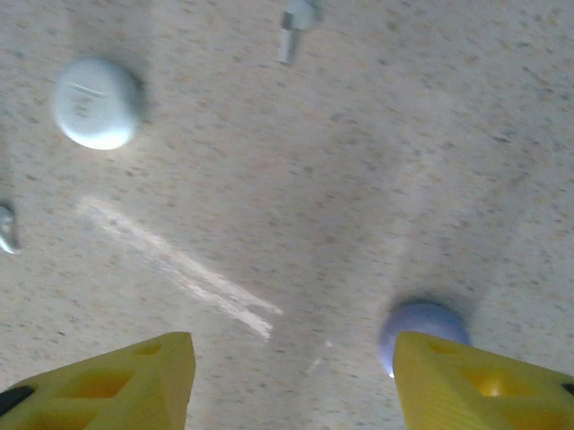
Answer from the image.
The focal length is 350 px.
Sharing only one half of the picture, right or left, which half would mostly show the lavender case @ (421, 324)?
Right.
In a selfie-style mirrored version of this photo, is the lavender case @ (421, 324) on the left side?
Yes.
